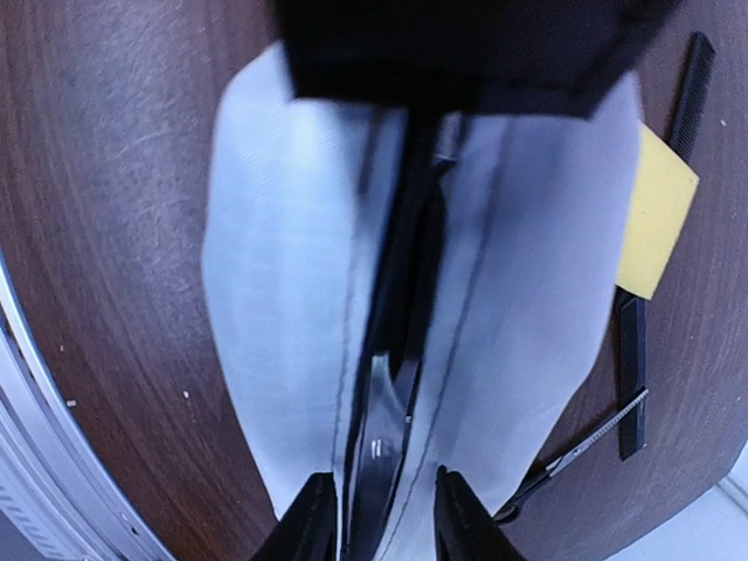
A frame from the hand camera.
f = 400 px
### Reading the scene right to left like a line of text, which comes first, the black comb near (694, 88) or the scissors near (535, 482)?
the black comb

### Suppose the left side of the image were blacked out. Would the scissors near (535, 482) be hidden?
no

### Which side of the image centre has room free of the black comb near (694, 88), left or right?
left

